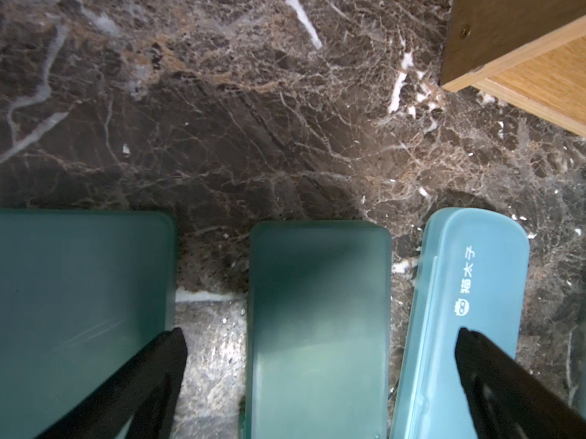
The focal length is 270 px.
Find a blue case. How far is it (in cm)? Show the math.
Location: (475, 247)
Edge pixels: (410, 319), (517, 337)
Size in pixels = sqrt((517 - 410)**2 + (337 - 319)**2) = 109 px
Real size ~ 7.1 cm
Depth = focal length * real size / size in pixels = 270 * 7.1 / 109 = 17.6 cm
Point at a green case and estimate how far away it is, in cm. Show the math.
Location: (320, 265)
Edge pixels: (248, 328), (388, 332)
Size in pixels = sqrt((388 - 248)**2 + (332 - 328)**2) = 140 px
Real size ~ 6.7 cm
Depth = focal length * real size / size in pixels = 270 * 6.7 / 140 = 12.9 cm
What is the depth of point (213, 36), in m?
0.13
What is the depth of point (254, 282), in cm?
11.7
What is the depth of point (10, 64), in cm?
11.0
